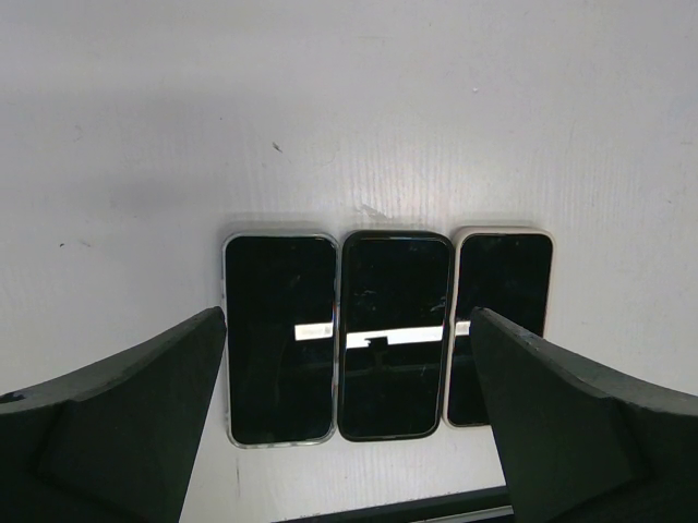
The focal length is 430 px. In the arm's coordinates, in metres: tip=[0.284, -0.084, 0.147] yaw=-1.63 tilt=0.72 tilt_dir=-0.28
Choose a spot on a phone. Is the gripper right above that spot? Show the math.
Phone: pixel (279, 278)
Spot straight below the gripper: (312, 259)
Error right in the picture ≈ -0.021 m
Error up in the picture ≈ -0.011 m
Picture right, in the arm's axes = (cos(yaw), sin(yaw)) = (cos(-1.63), sin(-1.63)) = (-0.059, -0.998)
Picture up, in the arm's axes = (-sin(yaw), cos(yaw)) = (0.998, -0.059)
Move = error right · picture right + error up · picture up = -0.021 · (-0.059, -0.998) + (-0.011) · (0.998, -0.059) = (-0.010, 0.022) m
Goal = tip + move = (0.284, -0.084) + (-0.010, 0.022) = (0.274, -0.062) m
Distance to move = √((-0.010)² + 0.022²) = 0.024 m
Lined up (within 0.02 m)? 0.024 ≥ 0.02, so no
